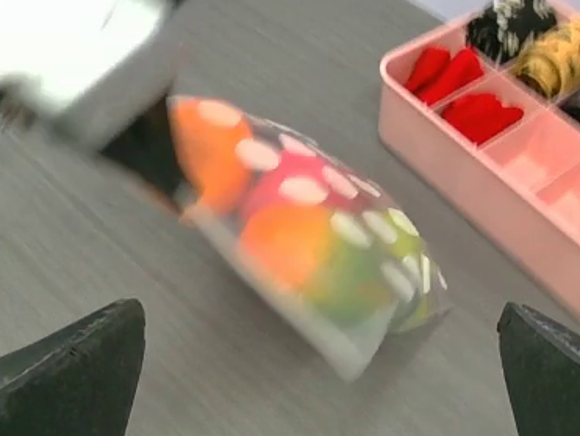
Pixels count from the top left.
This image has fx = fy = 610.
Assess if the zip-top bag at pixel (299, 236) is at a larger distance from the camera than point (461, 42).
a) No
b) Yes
a) No
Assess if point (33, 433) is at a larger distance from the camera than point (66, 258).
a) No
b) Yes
a) No
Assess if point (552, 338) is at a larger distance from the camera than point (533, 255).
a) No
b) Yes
a) No
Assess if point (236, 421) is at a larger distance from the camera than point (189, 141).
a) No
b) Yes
b) Yes
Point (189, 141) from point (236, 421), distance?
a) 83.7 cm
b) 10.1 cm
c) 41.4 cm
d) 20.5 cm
d) 20.5 cm
